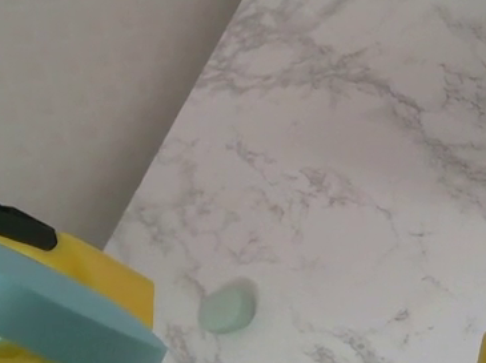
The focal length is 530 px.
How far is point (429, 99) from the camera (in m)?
0.521
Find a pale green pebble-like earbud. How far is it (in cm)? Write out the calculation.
Position in the image: (225, 313)
Edges: (199, 324), (254, 296)
Apparent span = sqrt((254 - 199)^2 + (324 - 296)^2) = 62 px
Physical span: about 6.2 cm
Depth = focal length * physical span / apparent span = 530 * 6.2 / 62 = 53.0 cm
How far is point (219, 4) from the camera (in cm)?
88.5
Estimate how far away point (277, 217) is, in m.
0.573
